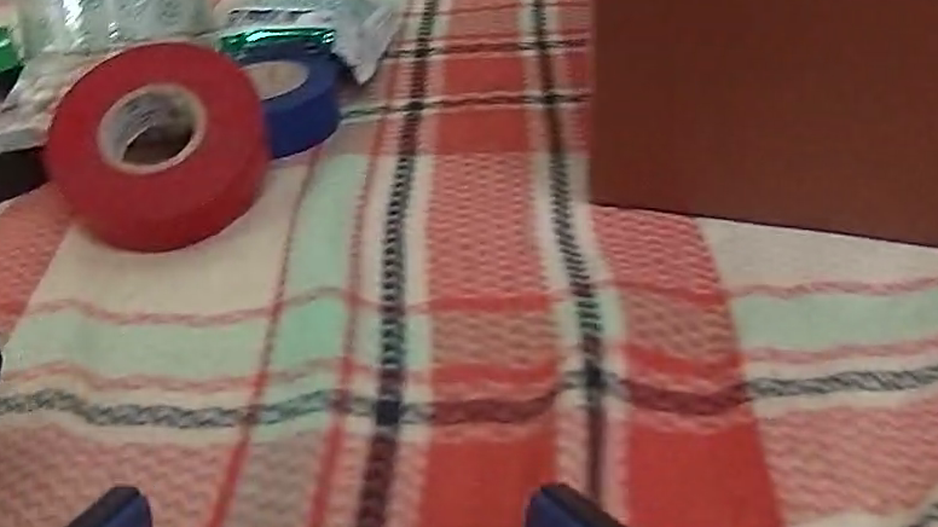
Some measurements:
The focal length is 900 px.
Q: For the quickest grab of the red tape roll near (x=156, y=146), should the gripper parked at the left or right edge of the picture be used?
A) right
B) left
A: B)
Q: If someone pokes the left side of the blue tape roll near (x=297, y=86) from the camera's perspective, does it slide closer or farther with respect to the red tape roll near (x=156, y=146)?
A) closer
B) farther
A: B)
